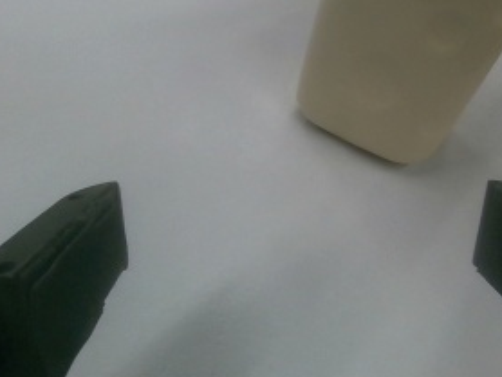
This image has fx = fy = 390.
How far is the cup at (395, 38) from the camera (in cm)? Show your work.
True span ≈ 7.8 cm
Edge pixels: (317, 18), (493, 64)
Span in the image = √((493 − 317)² + (64 − 18)²) = 182 px
Distance = focal length × true span ÷ span in the image = 390 × 7.8 ÷ 182 = 16.7 cm
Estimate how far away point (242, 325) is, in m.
0.139
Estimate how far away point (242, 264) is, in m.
0.156
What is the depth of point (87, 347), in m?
0.126
